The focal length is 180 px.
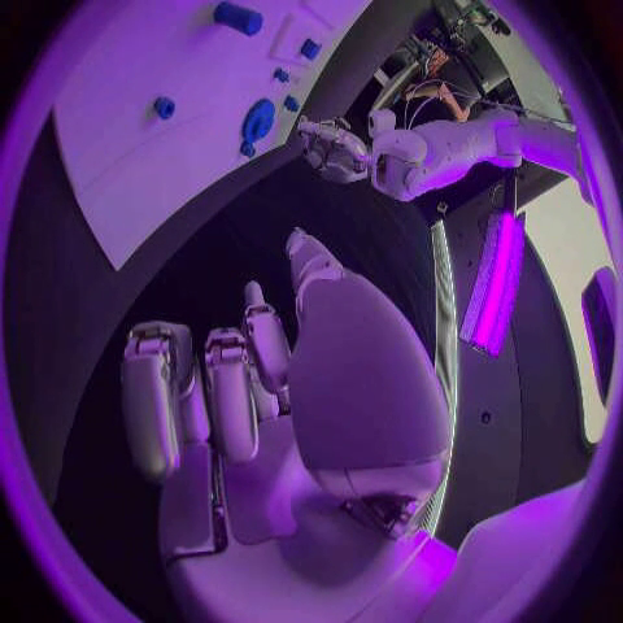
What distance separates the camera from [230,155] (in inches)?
8.47

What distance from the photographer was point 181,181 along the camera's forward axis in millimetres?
162

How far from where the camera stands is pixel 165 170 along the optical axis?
128 mm

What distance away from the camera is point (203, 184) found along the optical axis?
20.8 centimetres

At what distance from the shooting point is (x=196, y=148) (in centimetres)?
14.8

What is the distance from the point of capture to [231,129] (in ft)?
0.571

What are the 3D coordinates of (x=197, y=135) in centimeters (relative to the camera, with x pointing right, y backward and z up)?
(-12.1, -13.5, 15.7)

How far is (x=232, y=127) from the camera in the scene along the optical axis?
174 mm

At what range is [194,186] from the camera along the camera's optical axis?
0.192 m

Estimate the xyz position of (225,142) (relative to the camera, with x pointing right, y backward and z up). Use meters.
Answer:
(-0.112, -0.184, 0.188)

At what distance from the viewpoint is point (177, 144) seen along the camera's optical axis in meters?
0.119
